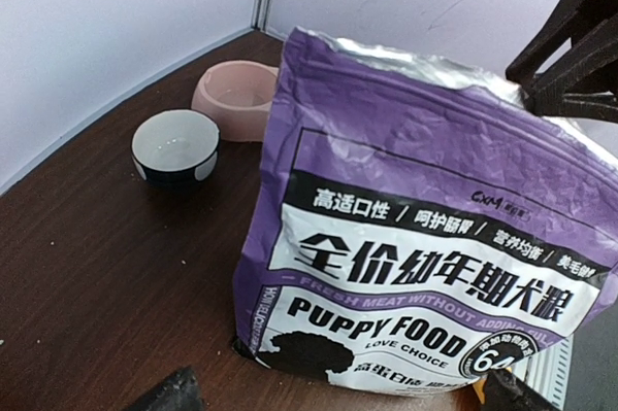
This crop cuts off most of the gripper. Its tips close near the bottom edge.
The lateral offset of the small bowl near x=175, y=143 from the gripper fingertips is 22.9 cm to the left.
Along the gripper's pointing direction, the small bowl near x=175, y=143 lies ahead of the fingertips by 37.0 cm.
The lateral shift required before the jaws line up with the bag near x=441, y=231 is 5.0 cm to the right.
In the wrist camera image, the vertical offset of the bag near x=441, y=231 from the gripper's pointing line is 0.8 cm up.
